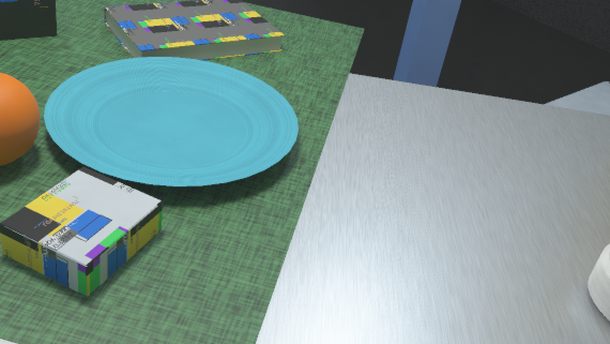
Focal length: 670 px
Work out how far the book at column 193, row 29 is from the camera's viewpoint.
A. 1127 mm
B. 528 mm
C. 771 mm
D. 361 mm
C
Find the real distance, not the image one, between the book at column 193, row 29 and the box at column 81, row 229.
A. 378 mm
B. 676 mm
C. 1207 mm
A
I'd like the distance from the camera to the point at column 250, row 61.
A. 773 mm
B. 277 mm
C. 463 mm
A
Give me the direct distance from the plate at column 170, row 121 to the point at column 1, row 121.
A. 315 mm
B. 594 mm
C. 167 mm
C
